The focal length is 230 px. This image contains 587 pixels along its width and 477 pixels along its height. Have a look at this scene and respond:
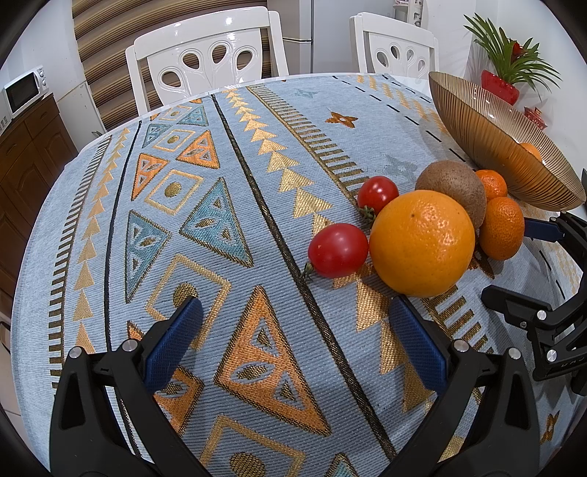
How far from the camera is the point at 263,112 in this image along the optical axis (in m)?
0.25

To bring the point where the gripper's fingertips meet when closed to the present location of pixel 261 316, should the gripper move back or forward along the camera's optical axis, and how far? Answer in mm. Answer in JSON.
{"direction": "back", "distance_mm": 18}

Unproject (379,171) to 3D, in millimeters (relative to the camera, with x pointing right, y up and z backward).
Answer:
(73, 54, -179)

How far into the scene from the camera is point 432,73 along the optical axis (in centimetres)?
19.9

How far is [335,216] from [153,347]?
129 millimetres

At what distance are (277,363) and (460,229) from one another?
4.30 inches

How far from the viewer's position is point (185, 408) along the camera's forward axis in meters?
0.08

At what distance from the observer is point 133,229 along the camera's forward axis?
148 millimetres

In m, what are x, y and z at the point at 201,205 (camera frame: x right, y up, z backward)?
(-0.069, 0.023, -0.159)

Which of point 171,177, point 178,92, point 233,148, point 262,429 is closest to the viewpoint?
point 262,429

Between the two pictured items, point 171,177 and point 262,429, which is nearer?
point 262,429

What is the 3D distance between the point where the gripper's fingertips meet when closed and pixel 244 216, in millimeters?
62

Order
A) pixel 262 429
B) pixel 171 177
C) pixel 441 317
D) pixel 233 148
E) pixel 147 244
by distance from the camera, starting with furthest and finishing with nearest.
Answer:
pixel 233 148
pixel 171 177
pixel 147 244
pixel 441 317
pixel 262 429

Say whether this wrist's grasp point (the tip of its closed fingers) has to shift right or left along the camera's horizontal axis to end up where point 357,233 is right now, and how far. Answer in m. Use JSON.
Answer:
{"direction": "right", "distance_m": 0.033}

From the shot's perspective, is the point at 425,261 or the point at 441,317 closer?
the point at 425,261

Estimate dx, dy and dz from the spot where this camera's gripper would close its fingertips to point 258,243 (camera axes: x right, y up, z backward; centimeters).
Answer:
(-2.1, 3.0, -0.8)

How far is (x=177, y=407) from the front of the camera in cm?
8.0

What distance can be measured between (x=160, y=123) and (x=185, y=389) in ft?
1.10

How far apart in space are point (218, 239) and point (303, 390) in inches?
4.02

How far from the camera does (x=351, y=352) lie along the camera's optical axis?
0.10 m

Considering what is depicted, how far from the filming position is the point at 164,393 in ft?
0.27

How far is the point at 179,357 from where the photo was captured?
0.08 m

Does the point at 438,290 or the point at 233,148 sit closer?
the point at 438,290

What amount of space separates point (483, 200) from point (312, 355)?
13.9 centimetres

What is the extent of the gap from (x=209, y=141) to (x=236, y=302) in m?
0.18

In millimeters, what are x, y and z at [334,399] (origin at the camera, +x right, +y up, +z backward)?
(19, -78, -86)

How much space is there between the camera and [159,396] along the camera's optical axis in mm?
82
